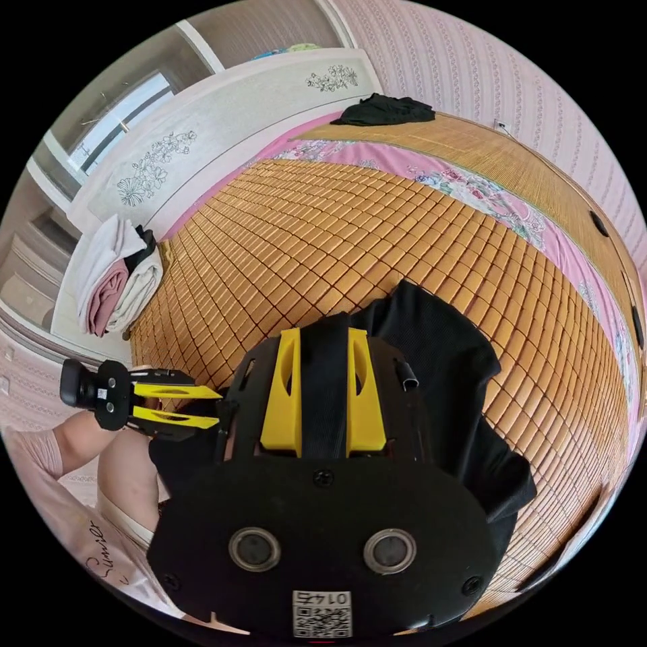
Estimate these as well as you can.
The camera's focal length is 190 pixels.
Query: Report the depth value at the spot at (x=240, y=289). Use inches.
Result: It's 11.4 in away.
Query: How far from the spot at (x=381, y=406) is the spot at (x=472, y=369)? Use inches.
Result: approx 5.9 in
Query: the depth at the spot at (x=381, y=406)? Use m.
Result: 0.070 m.
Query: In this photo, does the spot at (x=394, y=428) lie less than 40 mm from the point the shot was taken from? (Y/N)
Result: N
